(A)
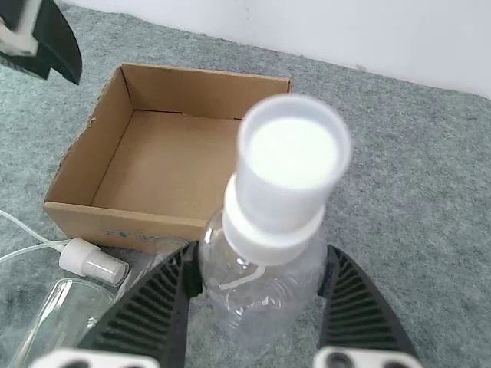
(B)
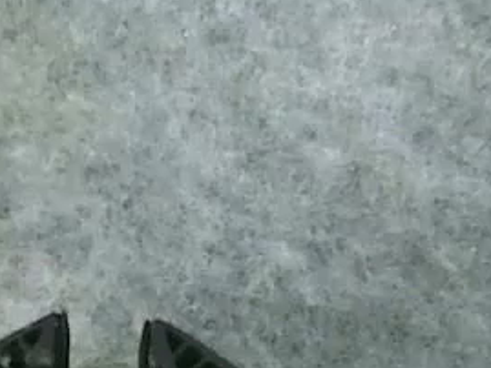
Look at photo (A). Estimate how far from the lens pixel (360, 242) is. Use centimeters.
26.1 cm.
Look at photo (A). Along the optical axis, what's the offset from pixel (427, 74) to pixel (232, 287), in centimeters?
-26.0 cm.
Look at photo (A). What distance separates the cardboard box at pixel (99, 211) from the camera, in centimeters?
21.9 cm.
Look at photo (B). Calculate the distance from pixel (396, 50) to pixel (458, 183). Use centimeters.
2.6 cm.
